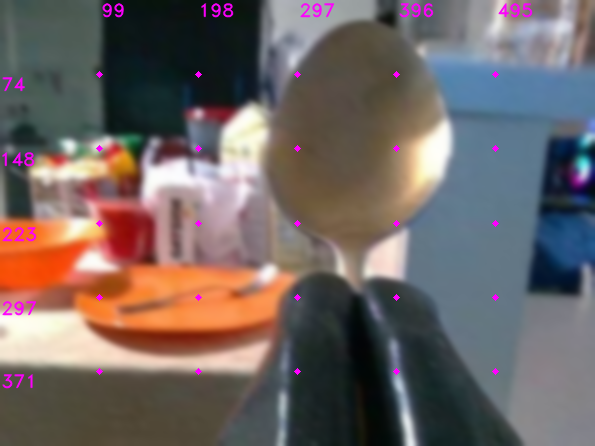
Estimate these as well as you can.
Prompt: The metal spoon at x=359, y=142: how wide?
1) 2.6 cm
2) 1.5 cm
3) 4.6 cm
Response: 3)

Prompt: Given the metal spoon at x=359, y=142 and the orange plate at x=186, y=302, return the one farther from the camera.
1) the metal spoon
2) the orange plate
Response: 2)

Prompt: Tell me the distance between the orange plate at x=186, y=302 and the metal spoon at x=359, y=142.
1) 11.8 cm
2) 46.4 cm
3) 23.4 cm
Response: 2)

